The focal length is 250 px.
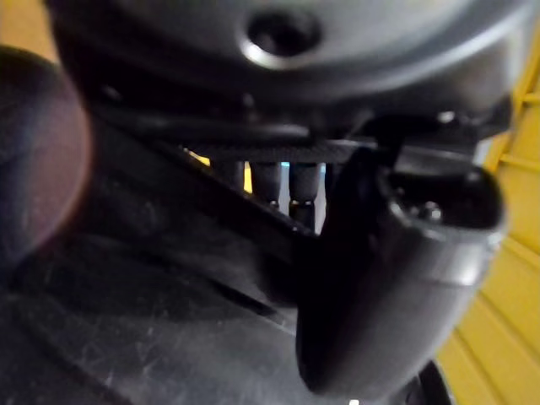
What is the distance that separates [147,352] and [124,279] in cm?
2.1

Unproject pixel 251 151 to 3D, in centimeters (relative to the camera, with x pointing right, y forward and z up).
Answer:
(-0.8, 6.9, 1.8)

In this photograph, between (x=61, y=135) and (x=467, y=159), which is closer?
(x=467, y=159)

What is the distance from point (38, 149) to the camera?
7.3 cm

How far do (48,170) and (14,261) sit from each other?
26 millimetres

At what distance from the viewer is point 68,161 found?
0.231 ft

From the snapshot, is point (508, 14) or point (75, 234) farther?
point (75, 234)

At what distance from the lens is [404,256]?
45 mm

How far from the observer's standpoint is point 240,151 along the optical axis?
0.069 metres

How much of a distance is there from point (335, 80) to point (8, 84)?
0.328 feet

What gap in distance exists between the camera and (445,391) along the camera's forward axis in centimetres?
12.4

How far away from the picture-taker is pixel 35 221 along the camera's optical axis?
2.68 inches

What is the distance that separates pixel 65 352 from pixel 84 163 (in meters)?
0.049

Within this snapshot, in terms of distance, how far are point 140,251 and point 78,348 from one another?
0.028 meters

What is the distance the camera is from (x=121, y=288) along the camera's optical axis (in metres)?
0.071

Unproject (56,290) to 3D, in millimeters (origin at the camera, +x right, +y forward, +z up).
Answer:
(-59, 66, -19)

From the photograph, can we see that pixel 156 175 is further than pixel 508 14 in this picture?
Yes

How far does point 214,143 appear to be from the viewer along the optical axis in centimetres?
6.1

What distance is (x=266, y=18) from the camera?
43 mm

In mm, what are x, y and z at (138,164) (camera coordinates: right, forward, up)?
(-37, 65, 14)
